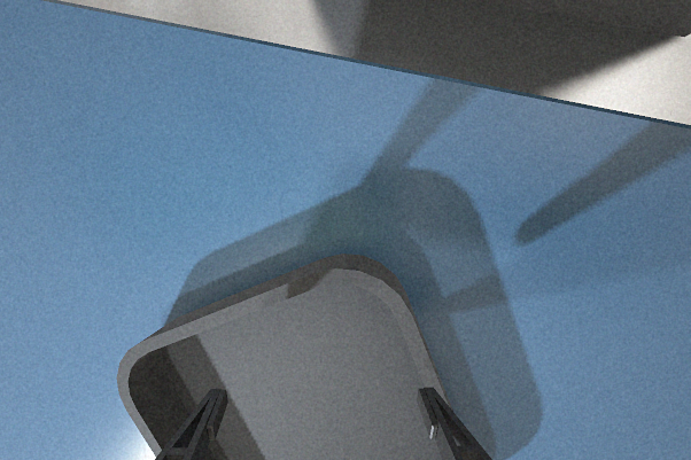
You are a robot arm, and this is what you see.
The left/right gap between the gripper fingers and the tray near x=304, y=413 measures 10 mm left.
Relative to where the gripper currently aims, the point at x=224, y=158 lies 48 mm left and 81 mm up.
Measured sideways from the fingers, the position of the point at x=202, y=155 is 59 mm left.
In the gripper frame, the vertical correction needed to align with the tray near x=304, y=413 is 56 mm down.
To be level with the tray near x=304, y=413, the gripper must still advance 42 mm.
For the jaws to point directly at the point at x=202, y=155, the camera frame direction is up.
